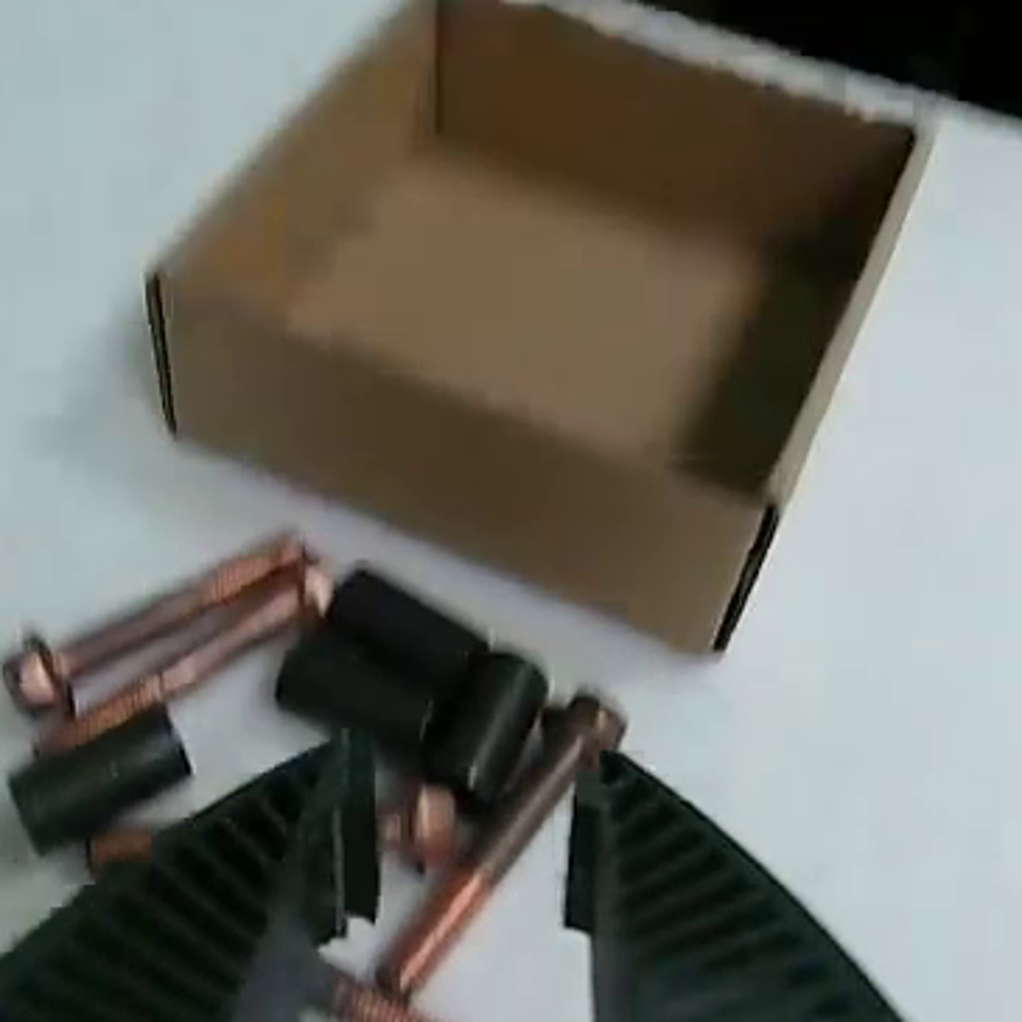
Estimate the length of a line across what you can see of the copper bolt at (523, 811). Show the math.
Actual size ≈ 7.2 cm
Edges: (382, 988), (607, 706)
Size in the image = √((607 - 382)² + (988 - 706)²) = 361 px
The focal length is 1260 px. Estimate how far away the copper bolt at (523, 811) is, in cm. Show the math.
Depth = focal length · actual size / size in the image = 1260 · 7.2 / 361 = 25.1 cm
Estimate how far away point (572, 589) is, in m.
0.290
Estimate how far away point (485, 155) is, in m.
0.393
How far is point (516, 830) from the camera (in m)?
0.250
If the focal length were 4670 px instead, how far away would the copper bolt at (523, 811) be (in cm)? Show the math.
Depth = focal length · actual size / size in the image = 4670 · 7.2 / 361 = 93.1 cm
